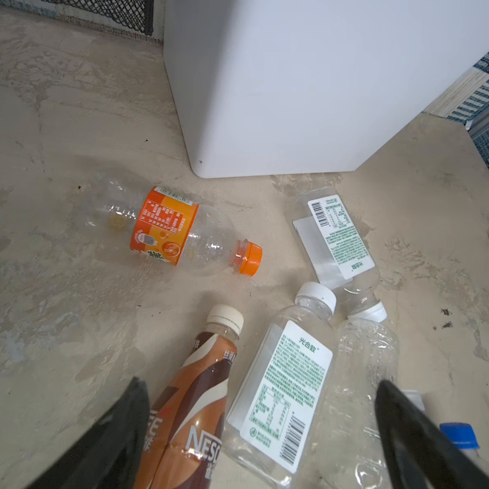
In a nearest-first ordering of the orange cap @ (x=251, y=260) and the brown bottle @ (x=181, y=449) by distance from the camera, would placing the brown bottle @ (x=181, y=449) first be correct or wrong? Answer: correct
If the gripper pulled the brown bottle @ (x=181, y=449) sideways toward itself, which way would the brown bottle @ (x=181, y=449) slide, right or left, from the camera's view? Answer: right
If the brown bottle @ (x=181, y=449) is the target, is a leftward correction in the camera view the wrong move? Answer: no
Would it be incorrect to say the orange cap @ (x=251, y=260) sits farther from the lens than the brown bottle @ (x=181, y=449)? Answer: no
